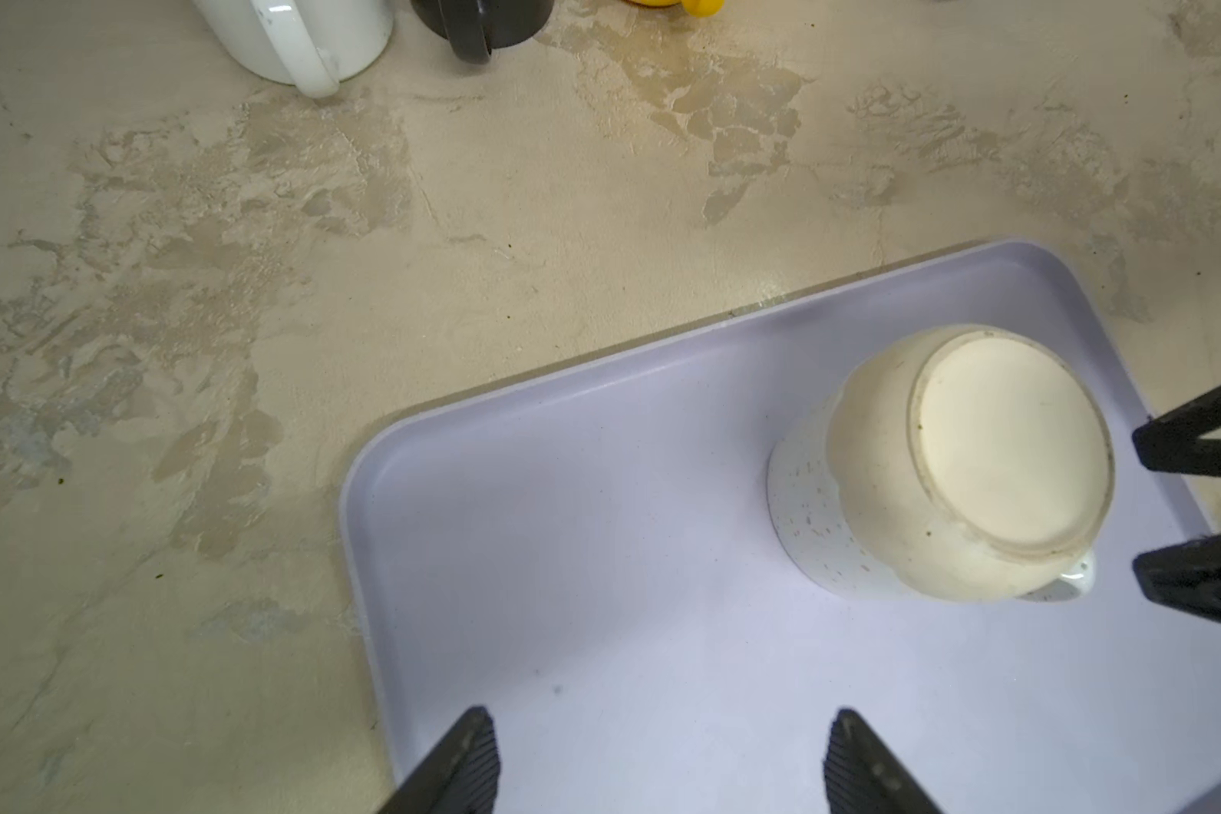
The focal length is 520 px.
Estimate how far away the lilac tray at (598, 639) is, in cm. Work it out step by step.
Physical span ≈ 38.4 cm
Edge pixels: (393, 774), (1208, 530)
Span in the image = √((1208 - 393)² + (774 - 530)²) = 851 px
Depth = focal length · physical span / span in the image = 520 · 38.4 / 851 = 23.5 cm
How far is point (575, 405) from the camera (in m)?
0.236
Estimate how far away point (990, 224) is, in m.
0.302
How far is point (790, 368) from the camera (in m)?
0.257
